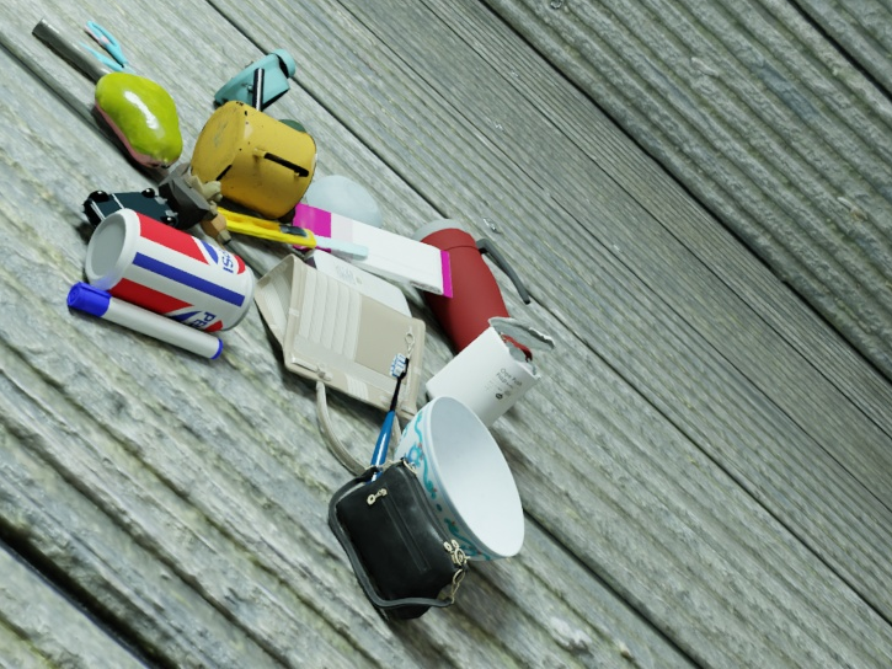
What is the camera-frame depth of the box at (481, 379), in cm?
116.2
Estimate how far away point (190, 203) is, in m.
1.036
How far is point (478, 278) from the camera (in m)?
1.273
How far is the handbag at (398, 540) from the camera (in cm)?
88.6
